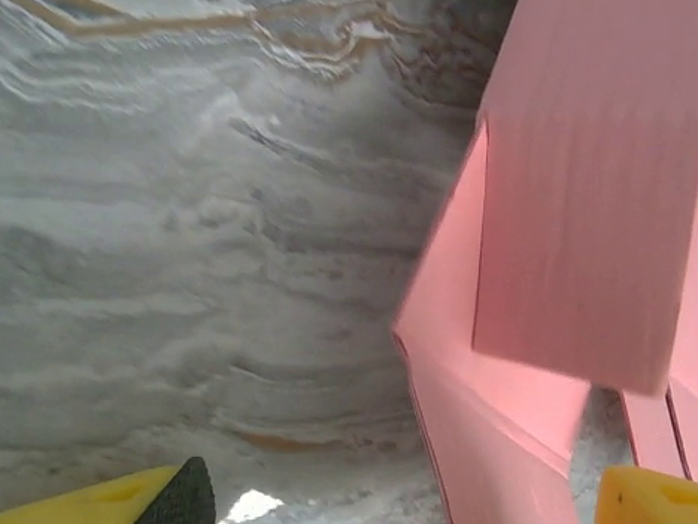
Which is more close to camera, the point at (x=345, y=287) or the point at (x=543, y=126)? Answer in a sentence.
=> Between the point at (x=543, y=126) and the point at (x=345, y=287), the nearer to the camera turns out to be the point at (x=543, y=126).
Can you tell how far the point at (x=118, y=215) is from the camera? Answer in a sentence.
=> The depth of the point at (x=118, y=215) is 97mm.
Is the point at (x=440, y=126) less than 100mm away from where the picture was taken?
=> nope
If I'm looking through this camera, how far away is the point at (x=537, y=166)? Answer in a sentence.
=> The depth of the point at (x=537, y=166) is 101mm.
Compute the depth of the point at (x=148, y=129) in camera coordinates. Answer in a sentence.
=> The point at (x=148, y=129) is at a depth of 100mm.
